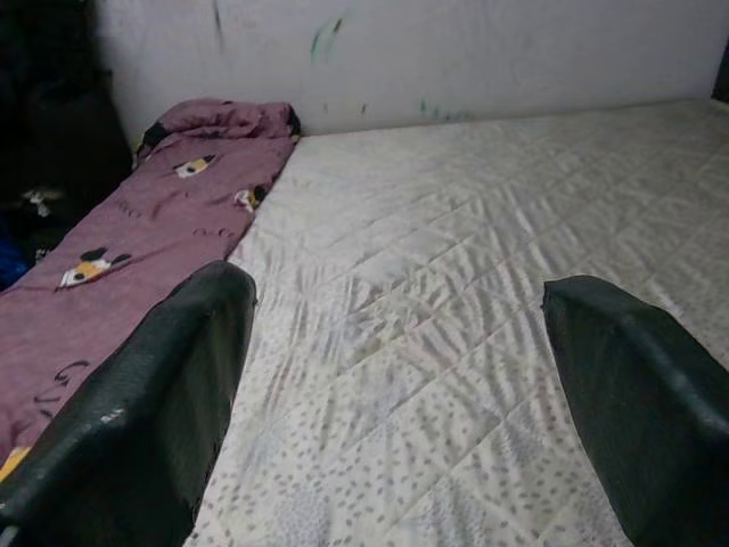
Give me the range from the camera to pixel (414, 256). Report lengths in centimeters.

It's 82.5 centimeters away.

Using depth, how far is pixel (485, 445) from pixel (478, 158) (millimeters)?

Somewhere around 832 millimeters.

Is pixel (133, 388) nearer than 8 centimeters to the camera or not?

Yes.

